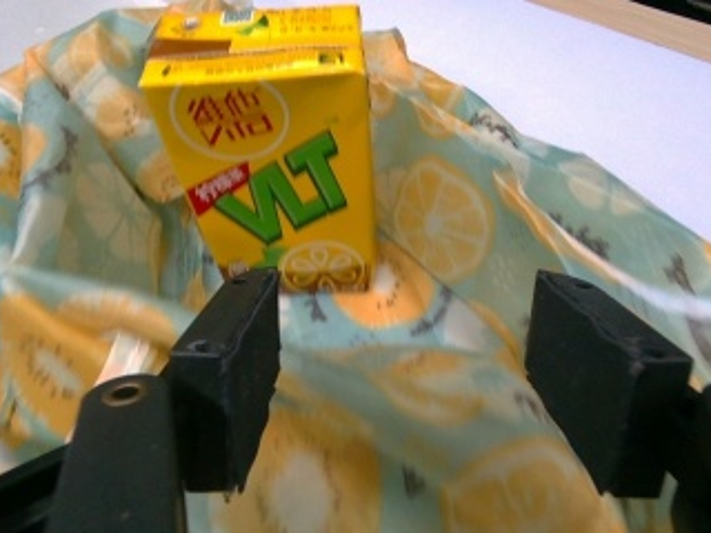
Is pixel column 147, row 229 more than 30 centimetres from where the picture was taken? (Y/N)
N
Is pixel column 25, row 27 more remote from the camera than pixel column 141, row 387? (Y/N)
Y
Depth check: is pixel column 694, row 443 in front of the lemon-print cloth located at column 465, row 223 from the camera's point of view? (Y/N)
Y
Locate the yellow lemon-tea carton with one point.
column 267, row 138
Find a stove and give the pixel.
not in view
